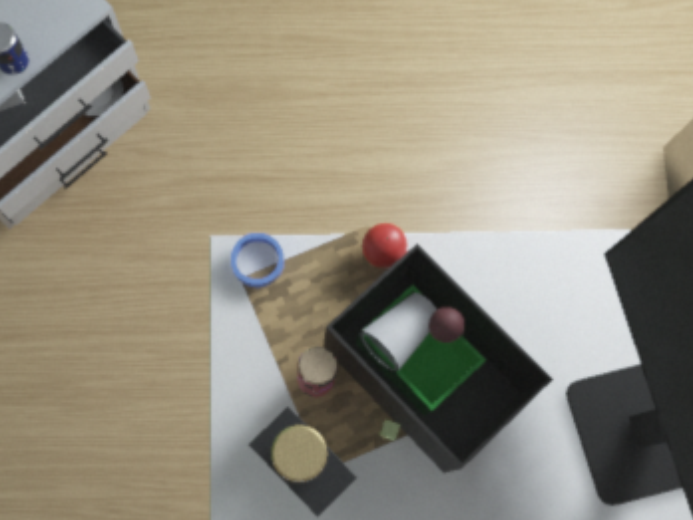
* **measured depth of the jar @ (317,371):** 134cm
* **the spot at (612,483) depth value:** 145cm
* **sensor-to-cup @ (401,329) distance:** 137cm
